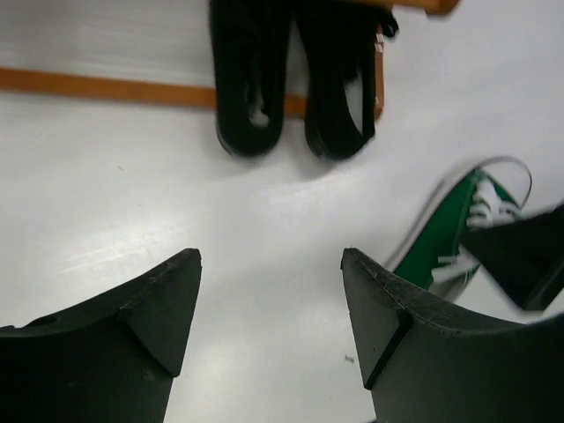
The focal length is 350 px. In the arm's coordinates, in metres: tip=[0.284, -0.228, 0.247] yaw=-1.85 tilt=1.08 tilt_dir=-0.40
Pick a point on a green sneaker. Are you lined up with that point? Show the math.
Green sneaker: at (485, 194)
Going straight down, the gripper lands at: (234, 267)
Gap right in the picture ≈ 0.268 m
Gap up in the picture ≈ 0.076 m
Picture right, in the arm's axes = (cos(yaw), sin(yaw)) = (cos(-1.85), sin(-1.85)) = (-0.276, -0.961)
Picture up, in the arm's axes = (-sin(yaw), cos(yaw)) = (0.961, -0.276)
Move = gap right · picture right + gap up · picture up = 0.268 · (-0.276, -0.961) + 0.076 · (0.961, -0.276) = (-0.001, -0.279) m
New position = tip + move = (0.284, -0.228) + (-0.001, -0.279) = (0.283, -0.507) m
Length of the move = √((-0.001)² + (-0.279)²) = 0.279 m
Lined up (within 0.02 m)? 0.279 ≥ 0.02, so no
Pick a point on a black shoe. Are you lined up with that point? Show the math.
Black shoe: at (249, 28)
Going straight down, the gripper lands at: (234, 267)
Gap right in the picture ≈ 0.003 m
Gap up in the picture ≈ 0.206 m
Picture right, in the arm's axes = (cos(yaw), sin(yaw)) = (cos(-1.85), sin(-1.85)) = (-0.276, -0.961)
Picture up, in the arm's axes = (-sin(yaw), cos(yaw)) = (0.961, -0.276)
Move = gap right · picture right + gap up · picture up = 0.003 · (-0.276, -0.961) + 0.206 · (0.961, -0.276) = (0.197, -0.060) m
New position = tip + move = (0.284, -0.228) + (0.197, -0.060) = (0.481, -0.288) m
Length of the move = √(0.197² + (-0.060)²) = 0.206 m
Lined up (within 0.02 m)? 0.206 ≥ 0.02, so no
